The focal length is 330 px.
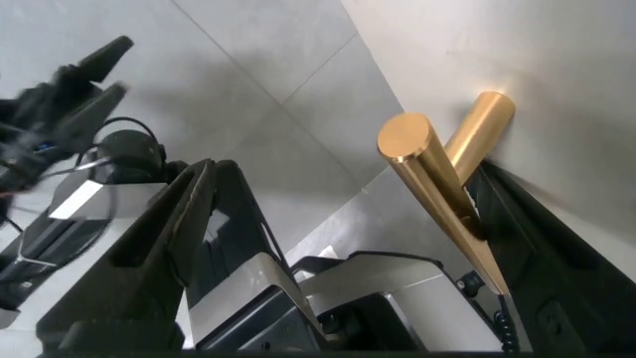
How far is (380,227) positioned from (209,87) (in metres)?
0.506

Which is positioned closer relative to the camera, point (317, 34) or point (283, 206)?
point (317, 34)

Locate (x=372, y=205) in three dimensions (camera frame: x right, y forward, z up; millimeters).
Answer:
(143, 841, -69)

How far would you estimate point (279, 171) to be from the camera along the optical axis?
0.720m

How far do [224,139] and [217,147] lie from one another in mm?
21

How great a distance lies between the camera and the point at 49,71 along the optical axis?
1.509ft

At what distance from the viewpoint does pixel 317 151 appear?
72.5 cm

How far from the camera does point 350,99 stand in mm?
674

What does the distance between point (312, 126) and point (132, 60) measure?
1.118 feet

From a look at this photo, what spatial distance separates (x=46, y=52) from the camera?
0.445m

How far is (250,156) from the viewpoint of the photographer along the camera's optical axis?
2.194 ft

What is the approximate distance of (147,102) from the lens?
21.01 inches

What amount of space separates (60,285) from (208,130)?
461 millimetres

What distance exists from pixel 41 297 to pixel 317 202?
626 millimetres

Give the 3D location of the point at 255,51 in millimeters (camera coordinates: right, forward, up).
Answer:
(-101, 535, 211)

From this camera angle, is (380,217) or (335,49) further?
(380,217)

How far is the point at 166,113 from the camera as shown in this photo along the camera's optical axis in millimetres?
554

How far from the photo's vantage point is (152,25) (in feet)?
1.544

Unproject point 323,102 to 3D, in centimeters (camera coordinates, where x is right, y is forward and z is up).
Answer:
(1.3, 65.5, 15.3)

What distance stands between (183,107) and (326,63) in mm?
268
